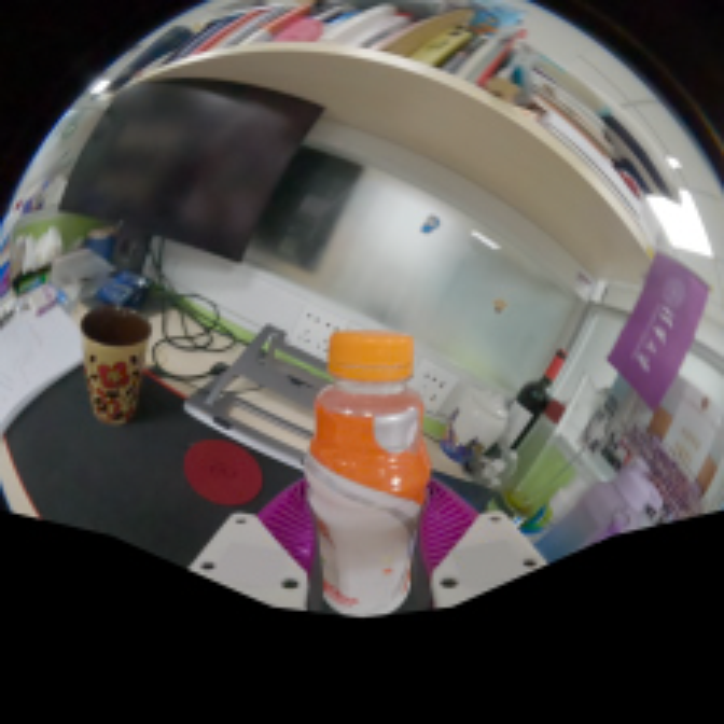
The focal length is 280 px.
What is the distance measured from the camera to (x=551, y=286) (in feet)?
1.55

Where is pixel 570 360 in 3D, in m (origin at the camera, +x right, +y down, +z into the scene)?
(0.429, 0.000, 0.470)

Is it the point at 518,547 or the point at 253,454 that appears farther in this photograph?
the point at 253,454

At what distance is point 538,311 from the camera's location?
19.44 inches

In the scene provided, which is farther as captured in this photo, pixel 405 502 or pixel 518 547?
pixel 405 502

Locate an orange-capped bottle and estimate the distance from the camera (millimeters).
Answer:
(366, 470), 97 millimeters

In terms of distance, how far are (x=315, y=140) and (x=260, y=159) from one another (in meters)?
0.12

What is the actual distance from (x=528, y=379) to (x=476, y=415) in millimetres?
209

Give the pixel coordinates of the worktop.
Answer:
(82, 470)

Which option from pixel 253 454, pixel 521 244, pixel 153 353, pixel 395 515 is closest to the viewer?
pixel 395 515

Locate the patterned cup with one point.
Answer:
(117, 366)

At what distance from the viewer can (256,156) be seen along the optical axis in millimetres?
343

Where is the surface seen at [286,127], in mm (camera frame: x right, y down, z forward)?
(-128, -382, 327)

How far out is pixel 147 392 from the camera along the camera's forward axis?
276 mm

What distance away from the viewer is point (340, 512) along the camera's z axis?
3.87 inches

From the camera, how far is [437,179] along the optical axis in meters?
0.41

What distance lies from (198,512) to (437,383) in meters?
0.45

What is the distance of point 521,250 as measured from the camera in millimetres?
449

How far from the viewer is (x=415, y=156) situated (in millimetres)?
400

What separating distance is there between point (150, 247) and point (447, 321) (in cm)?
63.3
